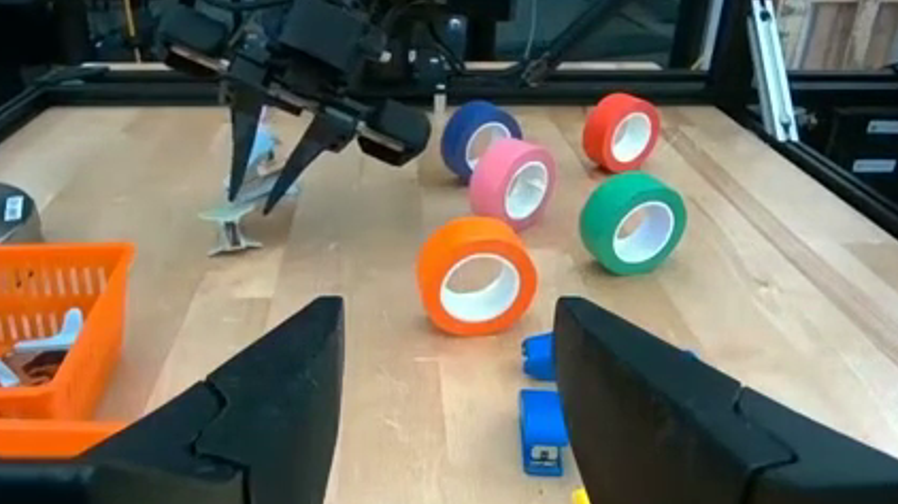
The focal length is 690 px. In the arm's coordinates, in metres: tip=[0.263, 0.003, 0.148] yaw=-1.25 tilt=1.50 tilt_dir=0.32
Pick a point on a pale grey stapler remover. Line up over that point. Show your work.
Pale grey stapler remover: pixel (247, 200)
Where the gripper would land: below the picture
Gap right in the picture: about -0.101 m
Gap up in the picture: about 0.339 m
Picture right, in the arm's axes = (cos(yaw), sin(yaw)) = (cos(-1.25), sin(-1.25)) = (0.315, -0.949)
Picture up, in the arm's axes = (-sin(yaw), cos(yaw)) = (0.949, 0.315)
Move = gap right * picture right + gap up * picture up = -0.101 * (0.315, -0.949) + 0.339 * (0.949, 0.315) = (0.290, 0.203) m
Goal = tip + move = (0.263, 0.003) + (0.290, 0.203) = (0.553, 0.206) m
Length of the move = sqrt(0.290^2 + 0.203^2) = 0.354 m
Already lined up (within 0.02 m)? 0.354 >= 0.02, so no
